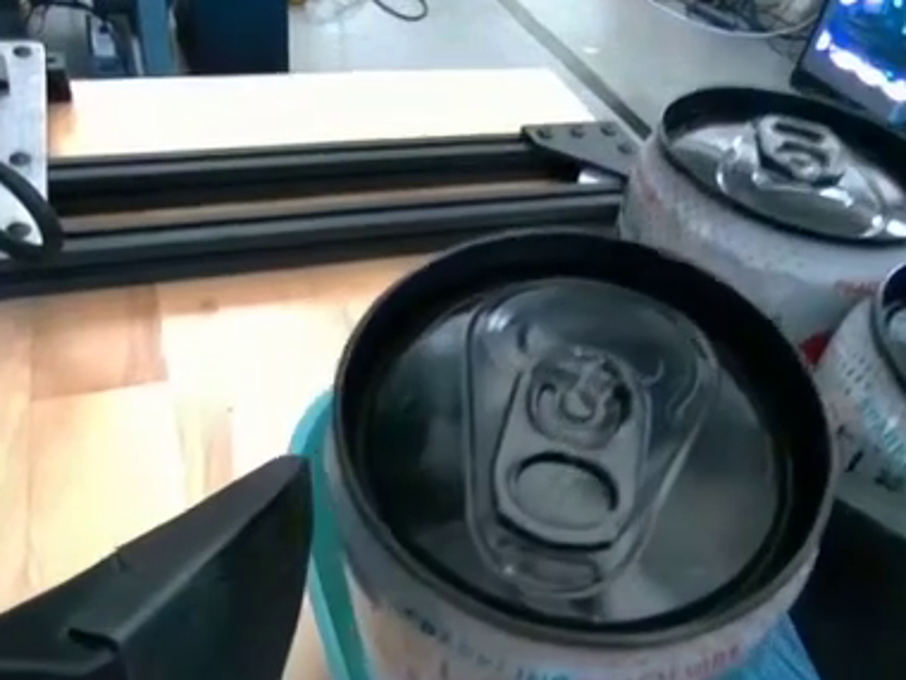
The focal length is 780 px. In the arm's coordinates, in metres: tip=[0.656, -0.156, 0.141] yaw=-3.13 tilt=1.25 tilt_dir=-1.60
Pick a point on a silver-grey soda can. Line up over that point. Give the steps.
Silver-grey soda can: at (580, 449)
Going straight down, the gripper lands at: (544, 499)
Offset right in the picture ≈ -0.001 m
Offset up in the picture ≈ -0.012 m (measured in the arm's xy plane; from this camera angle, the point appears above the landing spot)
Picture right, in the arm's axes = (cos(yaw), sin(yaw)) = (cos(-3.13), sin(-3.13)) = (-1.000, -0.012)
Picture up, in the arm's axes = (-sin(yaw), cos(yaw)) = (0.012, -1.000)
Move = offset right * picture right + offset up * picture up = -0.001 * (-1.000, -0.012) + (-0.012) * (0.012, -1.000) = (0.001, 0.012) m
Goal = tip + move = (0.656, -0.156) + (0.001, 0.012) = (0.657, -0.144) m
Distance to move = sqrt(0.001^2 + 0.012^2) = 0.012 m
Lined up before moving (within 0.02 m)? 0.012 < 0.02, so yes
